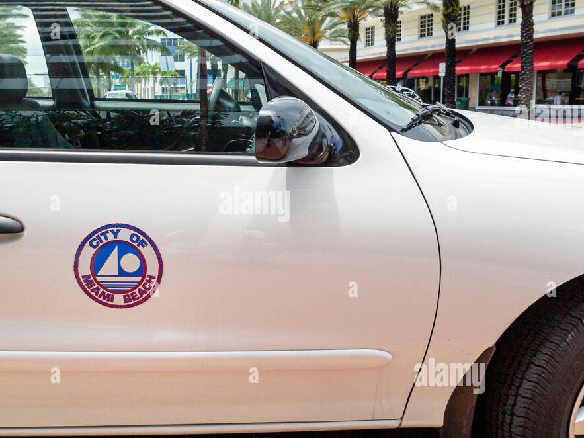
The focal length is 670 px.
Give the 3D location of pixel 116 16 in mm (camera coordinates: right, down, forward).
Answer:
(-538, -619, 2045)

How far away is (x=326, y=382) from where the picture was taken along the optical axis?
1949 millimetres

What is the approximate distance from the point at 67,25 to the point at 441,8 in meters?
31.9

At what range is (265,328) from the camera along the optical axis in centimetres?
188

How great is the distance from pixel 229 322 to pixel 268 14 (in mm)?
40171

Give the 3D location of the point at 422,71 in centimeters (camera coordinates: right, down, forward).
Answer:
(791, -896, 4161)

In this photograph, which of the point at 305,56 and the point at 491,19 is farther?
the point at 491,19

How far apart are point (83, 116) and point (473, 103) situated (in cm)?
3825

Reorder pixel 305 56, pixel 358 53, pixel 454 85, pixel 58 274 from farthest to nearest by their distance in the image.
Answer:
pixel 358 53, pixel 454 85, pixel 305 56, pixel 58 274

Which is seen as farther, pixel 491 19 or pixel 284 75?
pixel 491 19

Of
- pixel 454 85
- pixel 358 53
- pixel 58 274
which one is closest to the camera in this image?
pixel 58 274

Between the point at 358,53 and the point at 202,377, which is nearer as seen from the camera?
the point at 202,377

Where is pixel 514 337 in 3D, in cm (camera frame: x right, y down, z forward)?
(66, 36, 204)

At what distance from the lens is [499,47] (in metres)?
36.4

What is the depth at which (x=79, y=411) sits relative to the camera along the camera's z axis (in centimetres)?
191

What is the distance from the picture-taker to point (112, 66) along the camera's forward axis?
223 cm

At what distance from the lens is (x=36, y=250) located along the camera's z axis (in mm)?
1773

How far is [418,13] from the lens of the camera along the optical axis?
42.3 metres

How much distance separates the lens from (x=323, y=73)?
207 cm

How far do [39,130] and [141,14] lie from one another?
0.47m

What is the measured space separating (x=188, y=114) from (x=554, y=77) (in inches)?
1351

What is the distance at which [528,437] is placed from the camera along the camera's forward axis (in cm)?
201

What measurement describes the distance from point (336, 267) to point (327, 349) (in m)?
0.24
